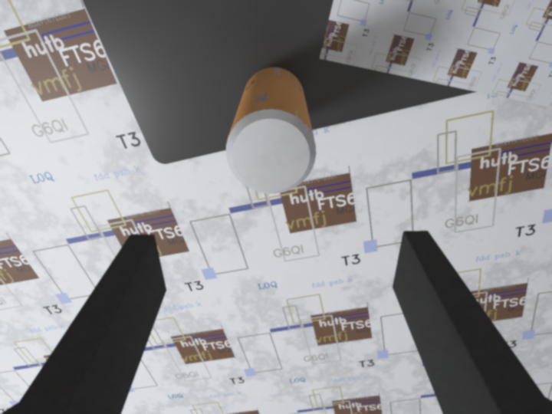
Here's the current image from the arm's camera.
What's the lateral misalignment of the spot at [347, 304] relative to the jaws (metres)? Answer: right: 0.090
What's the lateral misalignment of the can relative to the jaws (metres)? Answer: left: 0.003
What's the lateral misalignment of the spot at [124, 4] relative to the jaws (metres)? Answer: left: 0.121
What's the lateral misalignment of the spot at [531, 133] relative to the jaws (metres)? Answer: right: 0.240
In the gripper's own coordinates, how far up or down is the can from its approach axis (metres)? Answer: up: 0.008
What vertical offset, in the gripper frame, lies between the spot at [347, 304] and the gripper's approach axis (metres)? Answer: down: 0.262
